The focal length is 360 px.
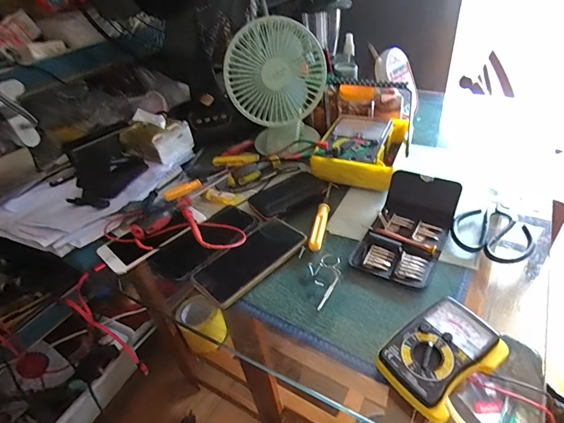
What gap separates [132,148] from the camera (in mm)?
743

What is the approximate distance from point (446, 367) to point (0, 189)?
777 millimetres

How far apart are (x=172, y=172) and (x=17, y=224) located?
25.9cm

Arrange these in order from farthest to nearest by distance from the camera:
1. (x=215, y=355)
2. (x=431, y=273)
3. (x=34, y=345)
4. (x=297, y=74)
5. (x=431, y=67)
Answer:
1. (x=431, y=67)
2. (x=215, y=355)
3. (x=34, y=345)
4. (x=297, y=74)
5. (x=431, y=273)

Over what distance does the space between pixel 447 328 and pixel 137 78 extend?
3.139ft

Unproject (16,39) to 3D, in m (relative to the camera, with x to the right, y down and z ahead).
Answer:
(-0.504, -0.328, 0.706)

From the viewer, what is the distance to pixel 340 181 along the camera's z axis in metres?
0.602

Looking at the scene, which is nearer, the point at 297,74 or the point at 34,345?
the point at 297,74

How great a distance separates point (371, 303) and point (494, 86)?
1076 millimetres

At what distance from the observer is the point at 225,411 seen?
100.9 cm

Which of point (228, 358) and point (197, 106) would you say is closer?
point (197, 106)

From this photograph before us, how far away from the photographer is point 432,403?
0.317m

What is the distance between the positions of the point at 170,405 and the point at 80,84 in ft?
2.840

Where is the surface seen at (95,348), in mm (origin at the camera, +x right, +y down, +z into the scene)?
(-491, 363, 968)

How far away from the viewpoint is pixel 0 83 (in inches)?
24.94

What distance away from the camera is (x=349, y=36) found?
31.85 inches

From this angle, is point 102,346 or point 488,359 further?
point 102,346

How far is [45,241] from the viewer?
1.752 feet

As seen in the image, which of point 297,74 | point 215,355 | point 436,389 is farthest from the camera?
point 215,355

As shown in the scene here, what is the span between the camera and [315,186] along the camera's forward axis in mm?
620

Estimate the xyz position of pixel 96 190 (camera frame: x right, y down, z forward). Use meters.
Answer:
(-0.326, -0.036, 0.648)

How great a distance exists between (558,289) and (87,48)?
4.943 feet

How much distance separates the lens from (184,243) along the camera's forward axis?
1.843 ft
